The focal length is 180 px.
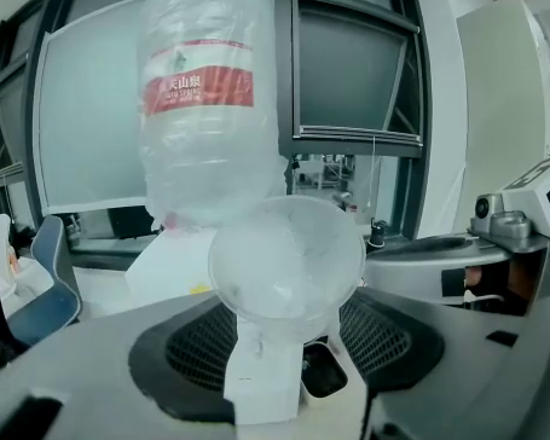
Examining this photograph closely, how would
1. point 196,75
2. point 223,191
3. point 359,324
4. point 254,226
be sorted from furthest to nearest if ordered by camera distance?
point 223,191 → point 196,75 → point 254,226 → point 359,324

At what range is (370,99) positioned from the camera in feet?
3.092

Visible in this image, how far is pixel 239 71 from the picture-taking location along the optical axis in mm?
209

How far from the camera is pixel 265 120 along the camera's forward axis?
10.75 inches

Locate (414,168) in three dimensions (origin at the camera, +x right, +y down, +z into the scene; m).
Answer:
(0.917, -0.322, 0.979)

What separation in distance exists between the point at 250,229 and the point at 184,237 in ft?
0.875

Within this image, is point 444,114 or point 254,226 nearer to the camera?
point 254,226

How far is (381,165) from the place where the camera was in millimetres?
1332

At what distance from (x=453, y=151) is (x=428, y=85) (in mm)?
449

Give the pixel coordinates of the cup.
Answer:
(284, 258)

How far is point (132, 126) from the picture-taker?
0.745 m

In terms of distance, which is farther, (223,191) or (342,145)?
(342,145)

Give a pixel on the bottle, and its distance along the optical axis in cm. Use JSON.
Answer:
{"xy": [200, 99], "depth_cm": 20.4}

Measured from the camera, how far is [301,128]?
2.541 ft

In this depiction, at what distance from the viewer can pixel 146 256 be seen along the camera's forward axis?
0.969 feet

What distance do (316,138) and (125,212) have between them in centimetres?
133.8

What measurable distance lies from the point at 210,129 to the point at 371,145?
3.004ft

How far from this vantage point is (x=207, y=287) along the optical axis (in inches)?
10.32

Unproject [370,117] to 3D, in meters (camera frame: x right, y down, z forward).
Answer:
(0.639, -0.679, 1.009)
